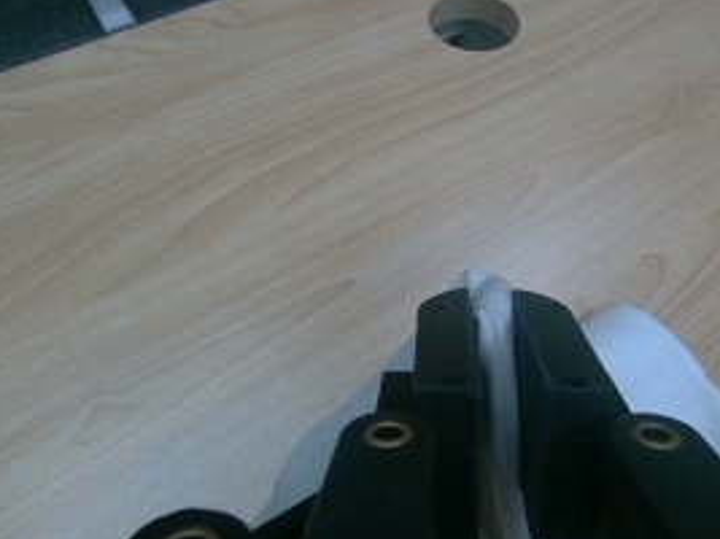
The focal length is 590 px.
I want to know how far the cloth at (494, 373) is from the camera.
About 9.1 centimetres.

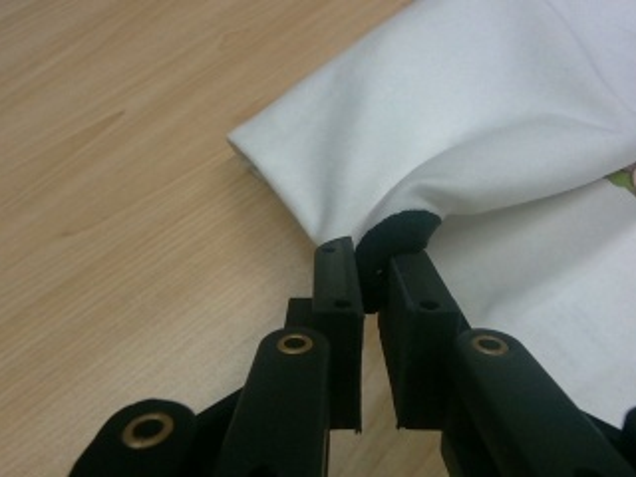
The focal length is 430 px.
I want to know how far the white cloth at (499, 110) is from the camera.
About 14.3 centimetres.

